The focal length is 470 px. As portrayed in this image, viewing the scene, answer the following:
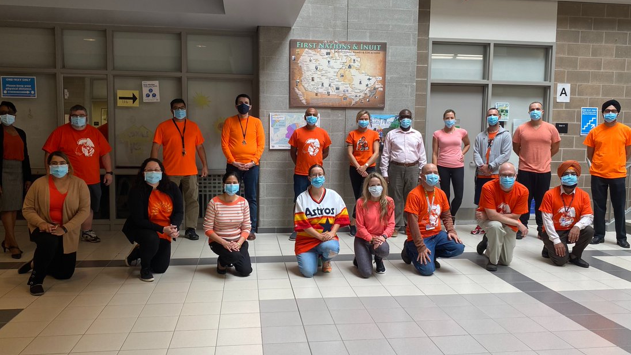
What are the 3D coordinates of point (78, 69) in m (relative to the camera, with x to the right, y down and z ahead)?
(-3.31, -1.51, 6.58)

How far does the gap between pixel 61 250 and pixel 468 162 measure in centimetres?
583

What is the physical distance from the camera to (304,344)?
3.05 metres

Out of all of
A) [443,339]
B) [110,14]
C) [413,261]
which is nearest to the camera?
[443,339]

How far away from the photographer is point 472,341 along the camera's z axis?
3114 mm

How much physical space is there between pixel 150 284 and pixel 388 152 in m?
3.53

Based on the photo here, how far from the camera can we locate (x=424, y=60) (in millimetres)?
7197

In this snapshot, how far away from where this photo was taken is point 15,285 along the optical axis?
4236 mm

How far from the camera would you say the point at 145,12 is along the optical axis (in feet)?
19.7

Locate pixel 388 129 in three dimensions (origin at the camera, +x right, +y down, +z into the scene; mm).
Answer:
(1066, -704, 6807)

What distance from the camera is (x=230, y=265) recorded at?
4562mm

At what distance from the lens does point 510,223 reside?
4841 millimetres

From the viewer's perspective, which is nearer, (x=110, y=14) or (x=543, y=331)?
(x=543, y=331)

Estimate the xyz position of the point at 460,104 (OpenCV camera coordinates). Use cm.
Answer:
(231, -116, 745)

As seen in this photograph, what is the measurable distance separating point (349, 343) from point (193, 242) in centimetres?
351

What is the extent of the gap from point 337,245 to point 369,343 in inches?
60.8

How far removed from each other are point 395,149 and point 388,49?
151 centimetres

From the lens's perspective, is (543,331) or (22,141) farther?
(22,141)

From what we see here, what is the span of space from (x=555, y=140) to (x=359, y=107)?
269 centimetres

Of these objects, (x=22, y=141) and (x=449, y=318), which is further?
(x=22, y=141)

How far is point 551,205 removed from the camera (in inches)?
198

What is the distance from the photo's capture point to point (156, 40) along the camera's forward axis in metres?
6.74

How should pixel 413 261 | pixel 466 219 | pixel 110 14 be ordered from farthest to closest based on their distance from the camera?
pixel 466 219
pixel 110 14
pixel 413 261
